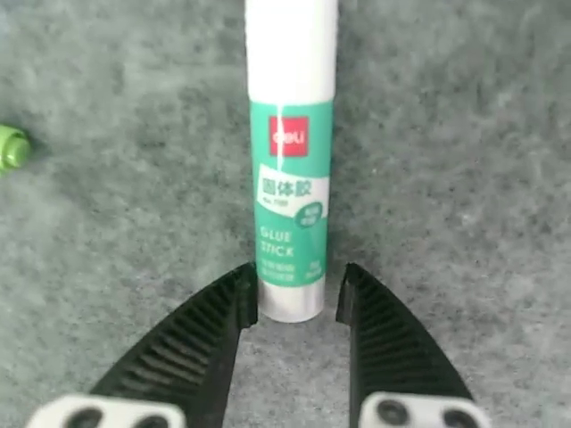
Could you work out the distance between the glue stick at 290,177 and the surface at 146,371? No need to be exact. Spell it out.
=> Five centimetres
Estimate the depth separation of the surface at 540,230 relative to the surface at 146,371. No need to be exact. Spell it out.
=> Three centimetres
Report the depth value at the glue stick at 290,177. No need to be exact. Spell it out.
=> Ten centimetres
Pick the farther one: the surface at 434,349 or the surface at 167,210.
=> The surface at 167,210
